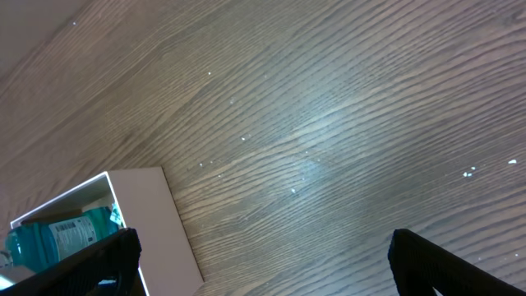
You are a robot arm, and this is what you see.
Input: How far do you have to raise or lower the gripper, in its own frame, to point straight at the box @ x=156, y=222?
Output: 16.6cm down
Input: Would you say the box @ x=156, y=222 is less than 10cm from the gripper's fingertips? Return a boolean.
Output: False
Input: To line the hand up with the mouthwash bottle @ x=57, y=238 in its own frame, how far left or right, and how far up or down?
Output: 26.9cm left, 18.3cm down
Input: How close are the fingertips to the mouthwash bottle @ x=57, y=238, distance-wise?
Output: 37.7cm
